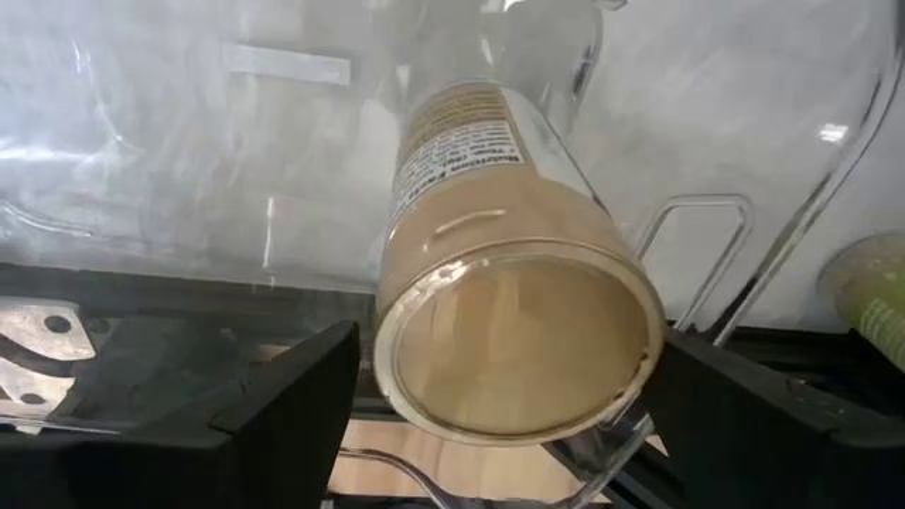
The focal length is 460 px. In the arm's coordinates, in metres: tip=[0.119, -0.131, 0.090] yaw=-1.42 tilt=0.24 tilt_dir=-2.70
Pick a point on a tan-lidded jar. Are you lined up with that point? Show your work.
Tan-lidded jar: pixel (523, 330)
Going straight down, the gripper lands at: (498, 339)
Gap right in the picture ≈ 0.005 m
Gap up in the picture ≈ 0.007 m
Picture right, in the arm's axes = (cos(yaw), sin(yaw)) = (cos(-1.42), sin(-1.42)) = (0.150, -0.989)
Picture up, in the arm's axes = (-sin(yaw), cos(yaw)) = (0.989, 0.150)
Move = gap right × picture right + gap up × picture up = 0.005 × (0.150, -0.989) + 0.007 × (0.989, 0.150) = (0.008, -0.004) m
Goal = tip + move = (0.119, -0.131) + (0.008, -0.004) = (0.127, -0.135) m
Length of the move = √(0.008² + (-0.004)²) = 0.009 m
Lined up (within 0.02 m)? 0.009 < 0.02, so yes
